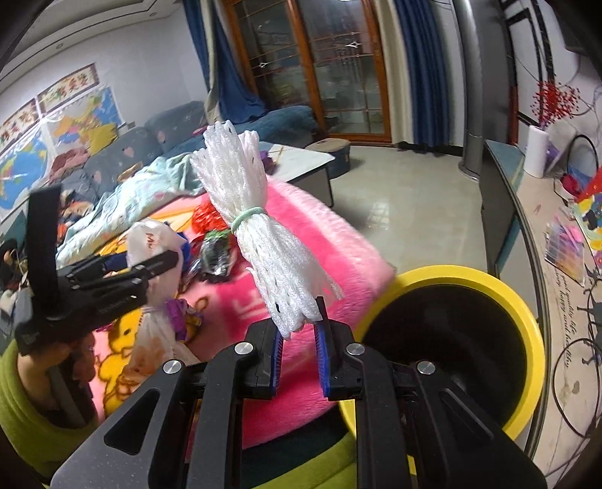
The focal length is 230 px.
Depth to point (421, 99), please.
Point (421, 99) has a depth from the camera of 142.1 cm.
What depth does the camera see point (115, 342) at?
The photo places point (115, 342) at a depth of 23.4 cm.
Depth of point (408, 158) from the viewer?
From the lens, point (408, 158) is about 175.8 cm away.
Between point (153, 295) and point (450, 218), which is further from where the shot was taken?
Of point (450, 218) and point (153, 295), the one sitting further away is point (450, 218).
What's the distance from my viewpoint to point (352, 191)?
Point (352, 191) is at a depth of 151.6 cm.
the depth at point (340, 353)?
Seen from the camera, point (340, 353) lies at a depth of 7.7 cm.
